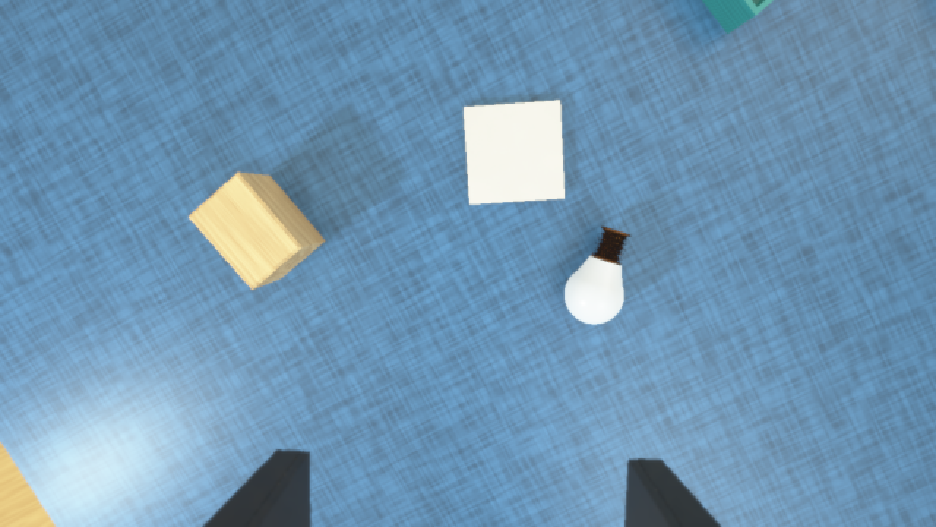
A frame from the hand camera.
Operator: Work out where to send the fingers, relative to themselves, to reach the spot at <597, 315>. Give it in cm. Format: JSON Use signs: + is right and down and forward.
Robot: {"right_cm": 6.5, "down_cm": -1.0, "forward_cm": 15.6}
Operator: how much further does the gripper need to advance to be level with the bulb
Give it in cm. Format: JSON
Robot: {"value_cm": 15.6}
Operator: Would the block near <256, 229> remain out ahead of the end effector after it moves 10 centimetres forward? Format: JSON
Robot: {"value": true}
